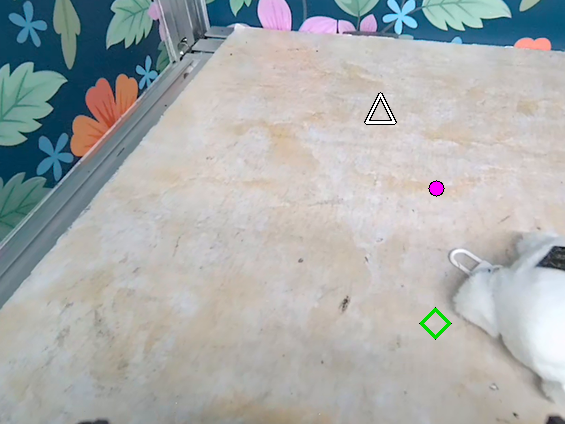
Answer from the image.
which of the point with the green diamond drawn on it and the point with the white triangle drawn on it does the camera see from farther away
The point with the white triangle drawn on it.
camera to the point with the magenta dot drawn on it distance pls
Approx. 26.5 cm.
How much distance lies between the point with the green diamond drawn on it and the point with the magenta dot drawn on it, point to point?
Approx. 8.9 cm.
